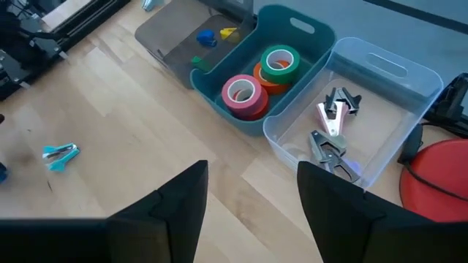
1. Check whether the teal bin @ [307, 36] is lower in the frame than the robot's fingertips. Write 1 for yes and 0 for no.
0
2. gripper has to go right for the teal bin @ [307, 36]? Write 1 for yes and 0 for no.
1
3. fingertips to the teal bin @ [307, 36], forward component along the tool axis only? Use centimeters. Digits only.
32.2
